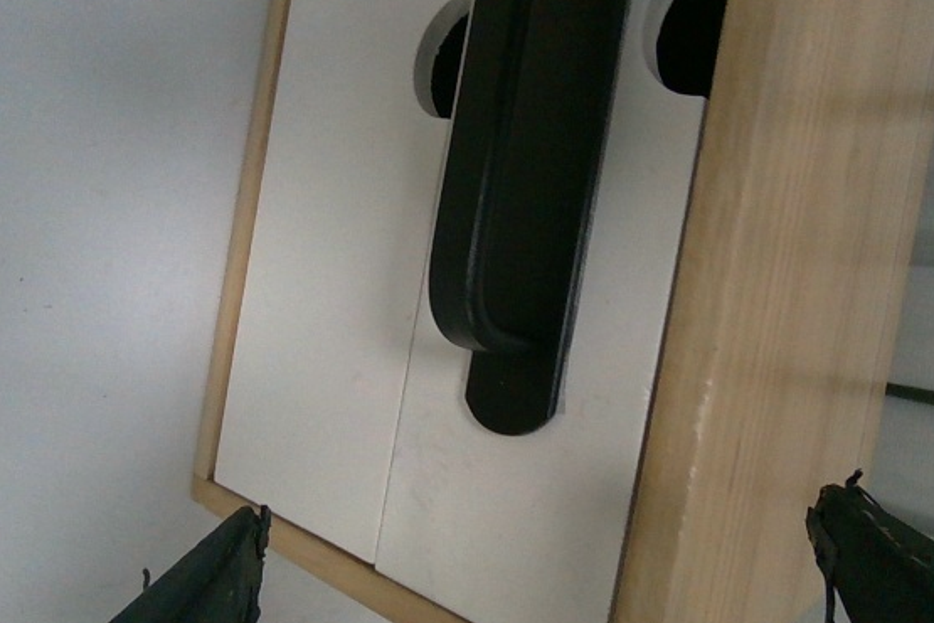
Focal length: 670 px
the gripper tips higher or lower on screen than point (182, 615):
higher
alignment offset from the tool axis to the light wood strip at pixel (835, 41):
right by 10 cm / up by 5 cm
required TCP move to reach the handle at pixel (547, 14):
right by 1 cm / up by 6 cm / forward by 10 cm
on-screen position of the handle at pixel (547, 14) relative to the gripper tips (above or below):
above
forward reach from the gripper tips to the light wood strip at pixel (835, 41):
13 cm
